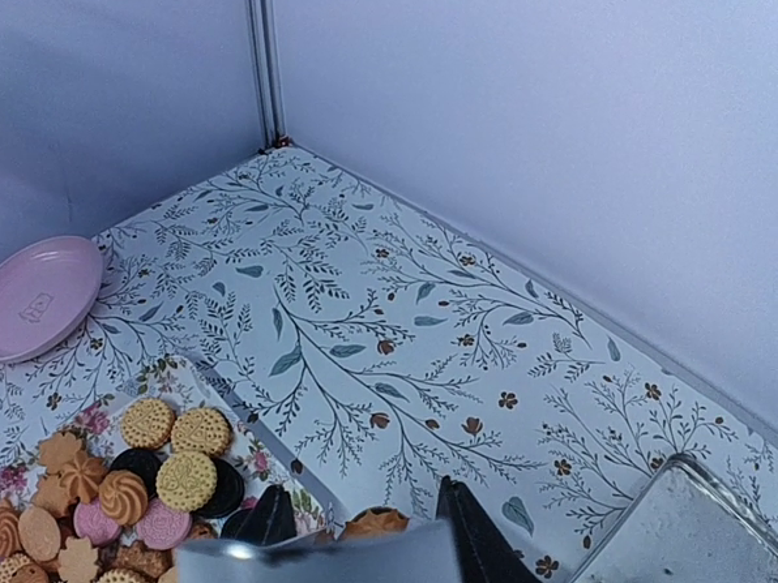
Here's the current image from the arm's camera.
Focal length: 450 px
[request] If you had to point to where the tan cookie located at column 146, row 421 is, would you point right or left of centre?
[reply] Left
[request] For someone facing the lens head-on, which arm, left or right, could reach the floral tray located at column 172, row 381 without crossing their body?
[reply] Right
